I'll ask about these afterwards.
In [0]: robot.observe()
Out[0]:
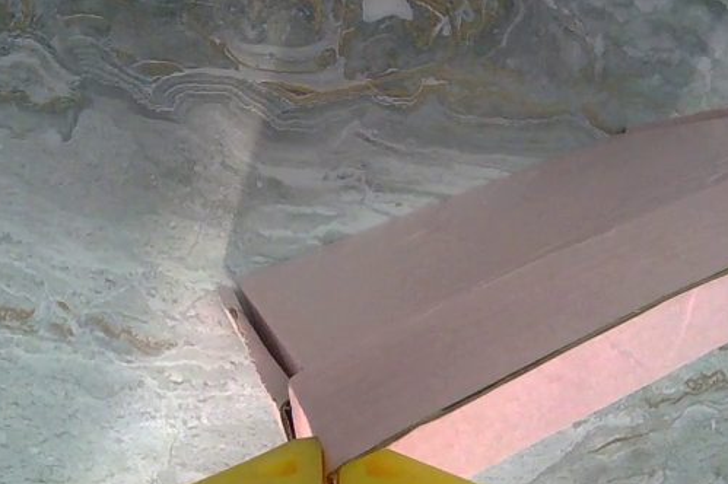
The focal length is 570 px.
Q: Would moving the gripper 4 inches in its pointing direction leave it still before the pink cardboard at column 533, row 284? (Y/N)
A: N
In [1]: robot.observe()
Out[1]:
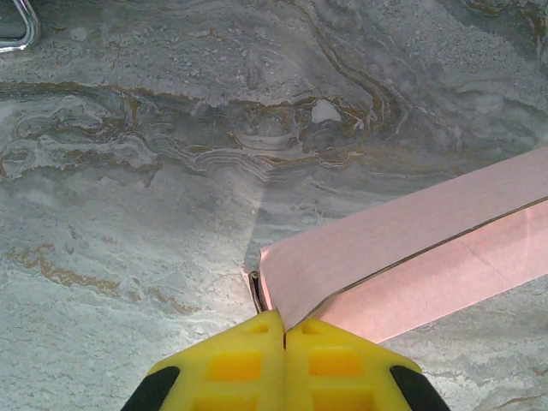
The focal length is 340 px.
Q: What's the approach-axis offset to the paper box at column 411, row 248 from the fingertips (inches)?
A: Approx. 1.2 inches
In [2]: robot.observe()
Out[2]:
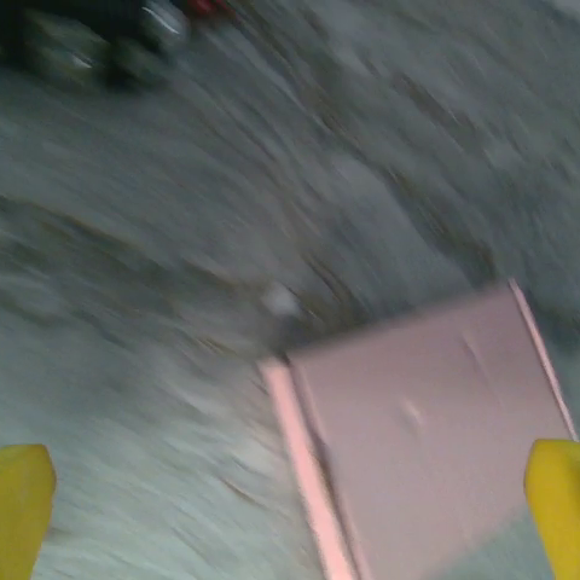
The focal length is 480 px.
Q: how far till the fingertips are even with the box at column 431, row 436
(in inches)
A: Approx. 5.7 inches
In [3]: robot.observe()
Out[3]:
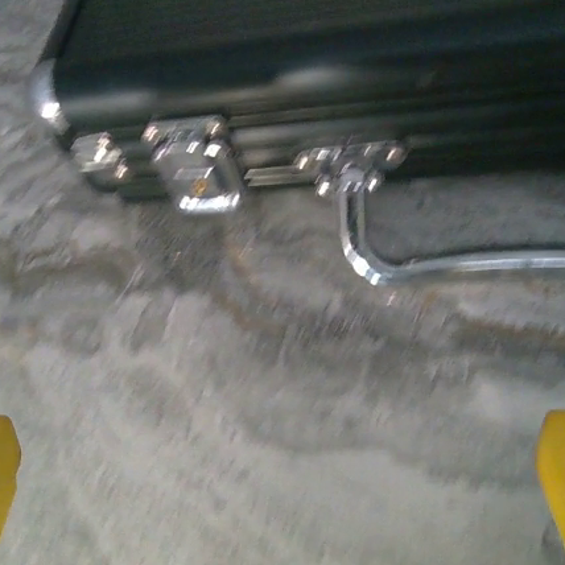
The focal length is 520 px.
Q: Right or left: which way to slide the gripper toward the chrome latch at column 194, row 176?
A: Left
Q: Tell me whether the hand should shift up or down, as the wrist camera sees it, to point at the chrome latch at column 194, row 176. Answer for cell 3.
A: Up
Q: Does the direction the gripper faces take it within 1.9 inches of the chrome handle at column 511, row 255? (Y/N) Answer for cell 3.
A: N
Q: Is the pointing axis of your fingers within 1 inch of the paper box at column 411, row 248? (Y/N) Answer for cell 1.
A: N
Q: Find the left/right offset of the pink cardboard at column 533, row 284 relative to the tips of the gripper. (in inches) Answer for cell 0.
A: 1.8 inches to the right
